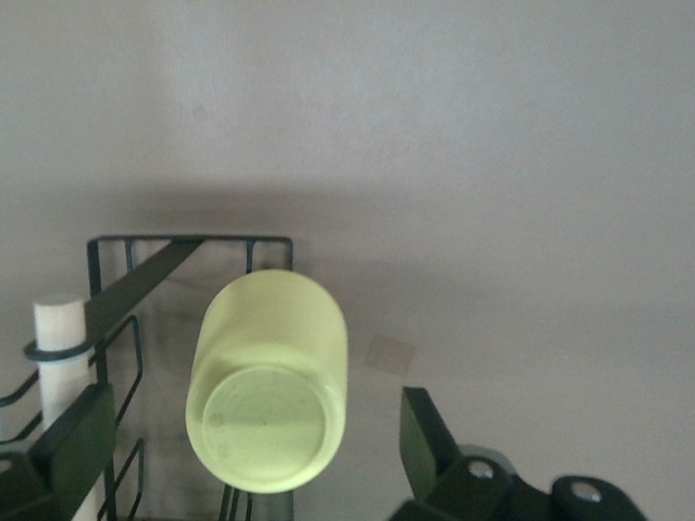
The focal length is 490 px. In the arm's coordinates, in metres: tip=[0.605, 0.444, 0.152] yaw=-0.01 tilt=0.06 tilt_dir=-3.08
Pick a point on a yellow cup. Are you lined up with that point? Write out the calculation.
Yellow cup: at (267, 380)
Spot straight below the gripper: (263, 398)
Offset right in the picture ≈ 0.001 m
Offset up in the picture ≈ 0.006 m
Picture right, in the arm's axes = (cos(yaw), sin(yaw)) = (cos(-0.01), sin(-0.01)) = (1.000, -0.010)
Picture up, in the arm's axes = (-sin(yaw), cos(yaw)) = (0.010, 1.000)
Move = offset right × picture right + offset up × picture up = 0.001 × (1.000, -0.010) + 0.006 × (0.010, 1.000) = (0.001, 0.006) m
Goal = tip + move = (0.605, 0.444) + (0.001, 0.006) = (0.606, 0.450) m
Length of the move = √(0.001² + 0.006²) = 0.006 m
Lined up (within 0.02 m)? 0.006 < 0.02, so yes
